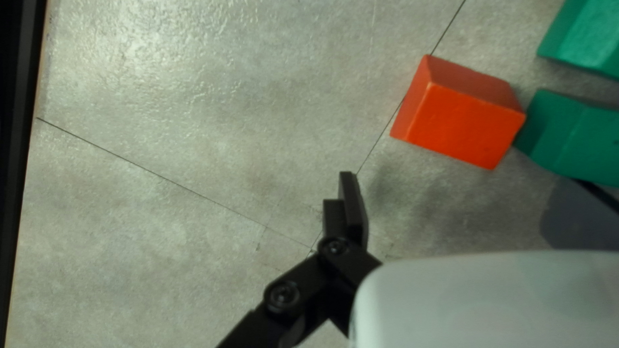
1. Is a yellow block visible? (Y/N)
N.
2. Where in the image can you see a green block?
(581, 145)
3. From the camera, how far is the spot at (349, 160), in cm? Round it. Say it as you would aloud.
Eighteen centimetres.
4. the depth at the spot at (575, 161), in cm? Round it. Say it as you would aloud.
Thirteen centimetres.
